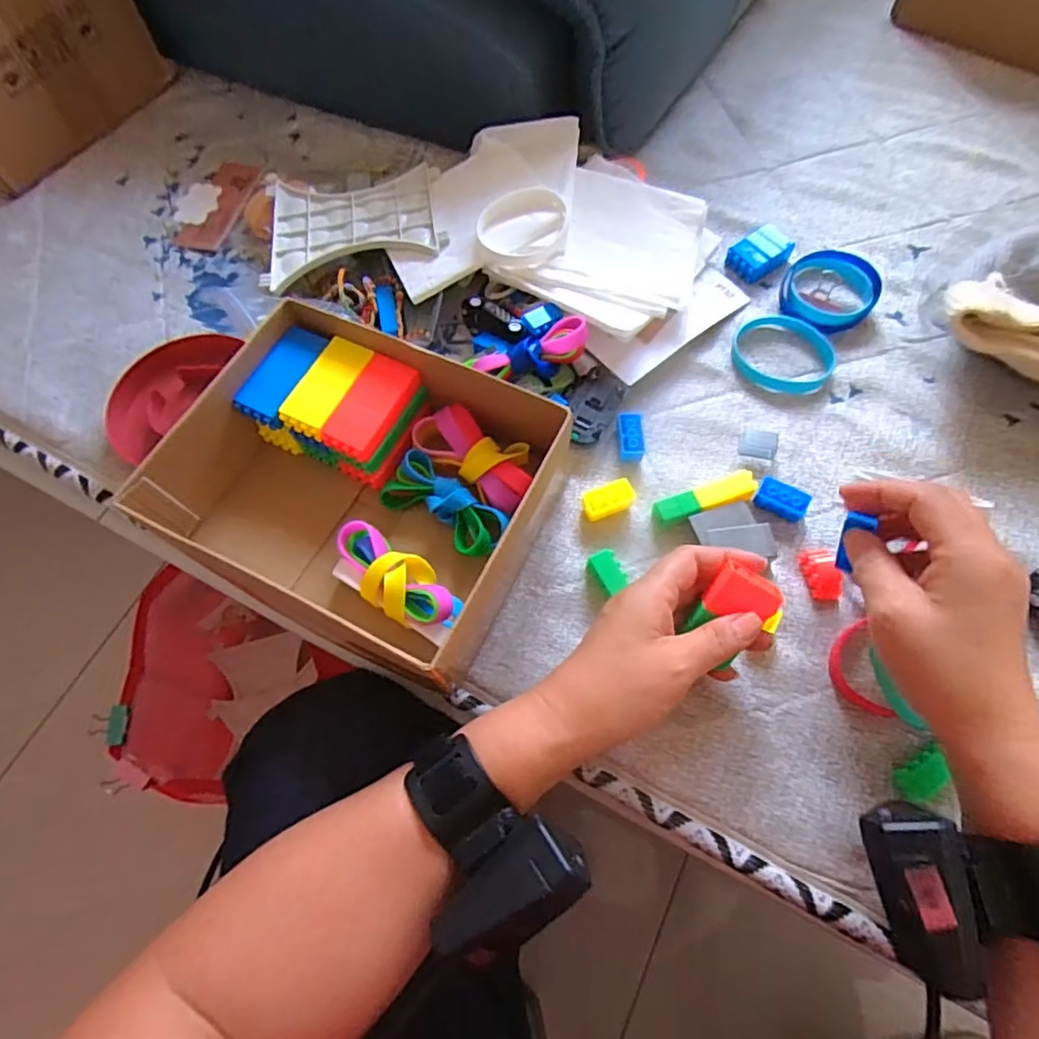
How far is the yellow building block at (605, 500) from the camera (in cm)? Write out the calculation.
Edges: (581, 510), (635, 491)
True size ≈ 3.8 cm
Apparent size = sqrt((635 - 581)^2 + (510 - 491)^2) = 57 px
Focal length ≈ 610 px
Depth = focal length * true size / apparent size = 610 * 3.8 / 57 = 40.7 cm
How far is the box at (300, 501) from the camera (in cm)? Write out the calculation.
Edges: (192, 405), (521, 568)
True size ≈ 23.0 cm
Apparent size = sqrt((521 - 192)^2 + (568 - 405)^2) = 367 px
Depth = focal length * true size / apparent size = 610 * 23.0 / 367 = 38.2 cm
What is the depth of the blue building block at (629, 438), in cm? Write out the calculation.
Edges: (628, 412), (632, 464)
True size ≈ 3.6 cm
Apparent size = sqrt((632 - 628)^2 + (464 - 412)^2) = 52 px
Depth = focal length * true size / apparent size = 610 * 3.6 / 52 = 42.2 cm
